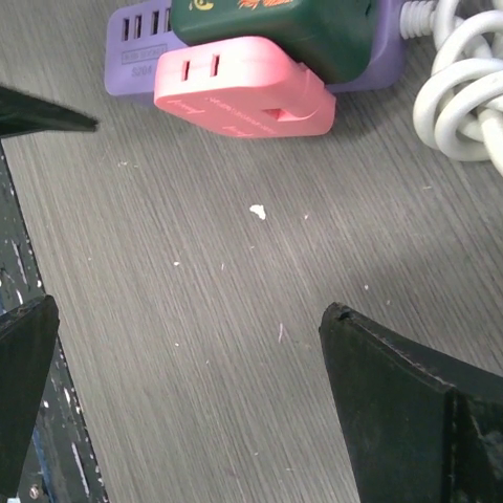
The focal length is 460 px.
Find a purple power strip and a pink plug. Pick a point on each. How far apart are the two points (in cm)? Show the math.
Purple power strip: pixel (140, 37), depth ≈ 24.7 cm
Pink plug: pixel (233, 86), depth ≈ 14.6 cm
Gap in the image plane ≈ 7.7 cm
Depth gap = 24.7 − 14.6 = 10.1 cm
Total distance = √(gap in the image plane² + depth gap²) = √(7.7² + 10.1²) = 12.7 cm
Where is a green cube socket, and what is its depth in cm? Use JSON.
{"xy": [320, 30], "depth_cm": 14.3}
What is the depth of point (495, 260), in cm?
18.1
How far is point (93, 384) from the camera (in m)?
0.324
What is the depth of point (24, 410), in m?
0.123
